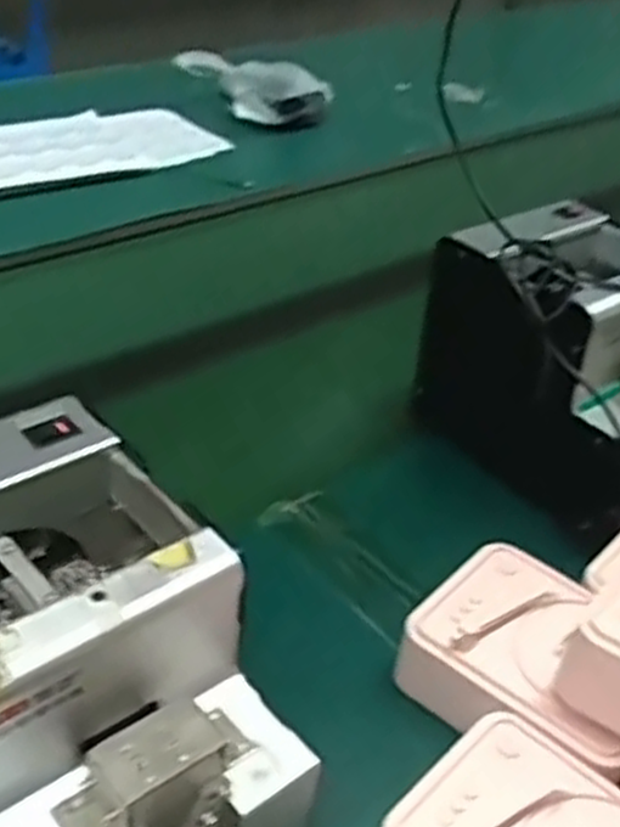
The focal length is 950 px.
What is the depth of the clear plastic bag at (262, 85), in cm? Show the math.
Endpoints: (174, 65), (330, 85)
Real size: about 19.1 cm
Apparent size = sqrt((330 - 174)^2 + (85 - 65)^2) = 157 px
Depth = focal length * real size / apparent size = 950 * 19.1 / 157 = 115.6 cm
